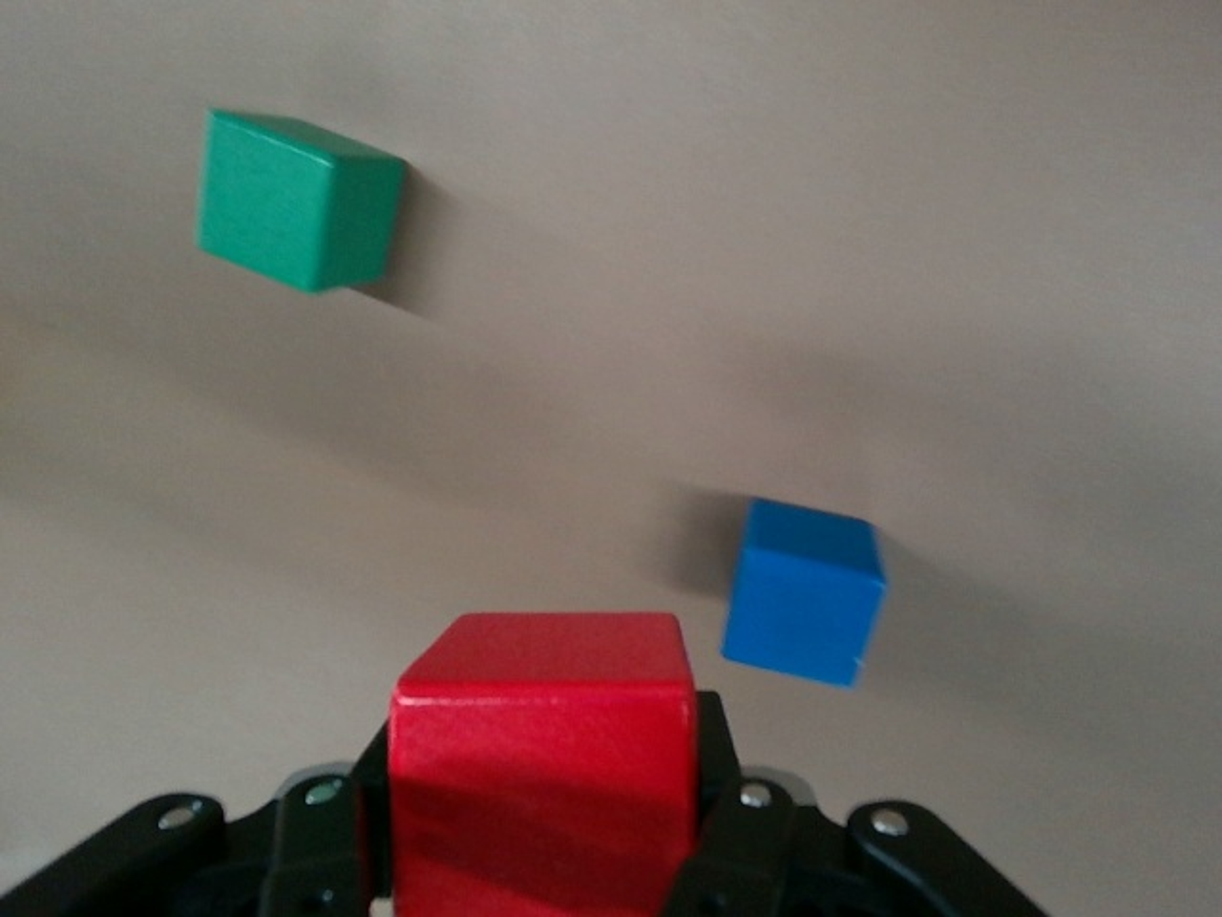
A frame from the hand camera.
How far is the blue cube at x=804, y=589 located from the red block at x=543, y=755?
~16.3 cm
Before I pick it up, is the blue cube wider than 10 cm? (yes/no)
no
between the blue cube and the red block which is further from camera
the blue cube
